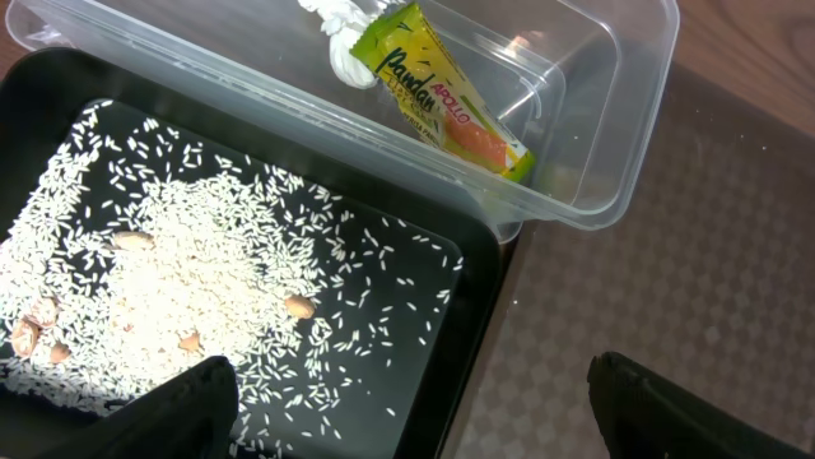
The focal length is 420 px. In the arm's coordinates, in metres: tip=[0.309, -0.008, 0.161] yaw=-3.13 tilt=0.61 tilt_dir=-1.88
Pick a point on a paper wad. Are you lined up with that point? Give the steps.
Paper wad: at (338, 27)
Spot straight below the gripper: (348, 314)
Gap right in the image ≈ -0.013 m
Gap up in the image ≈ 0.174 m
Image right, in the arm's axes = (cos(yaw), sin(yaw)) = (cos(-3.13), sin(-3.13)) = (-1.000, -0.012)
Image up, in the arm's axes = (-sin(yaw), cos(yaw)) = (0.012, -1.000)
Move = gap right × image right + gap up × image up = -0.013 × (-1.000, -0.012) + 0.174 × (0.012, -1.000) = (0.015, -0.174) m
Goal = tip + move = (0.309, -0.008) + (0.015, -0.174) = (0.324, -0.182) m
Distance to move = √(0.015² + (-0.174)²) = 0.175 m
Lined up (within 0.02 m)? 0.175 ≥ 0.02, so no
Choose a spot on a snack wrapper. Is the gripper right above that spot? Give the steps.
Snack wrapper: at (446, 94)
Spot straight below the gripper: (348, 314)
Gap right in the image ≈ 0.053 m
Gap up in the image ≈ 0.133 m
Image right, in the arm's axes = (cos(yaw), sin(yaw)) = (cos(-3.13), sin(-3.13)) = (-1.000, -0.012)
Image up, in the arm's axes = (-sin(yaw), cos(yaw)) = (0.012, -1.000)
Move = gap right × image right + gap up × image up = 0.053 × (-1.000, -0.012) + 0.133 × (0.012, -1.000) = (-0.051, -0.134) m
Goal = tip + move = (0.309, -0.008) + (-0.051, -0.134) = (0.258, -0.142) m
Distance to move = √((-0.051)² + (-0.134)²) = 0.143 m
Lined up (within 0.02 m)? 0.143 ≥ 0.02, so no
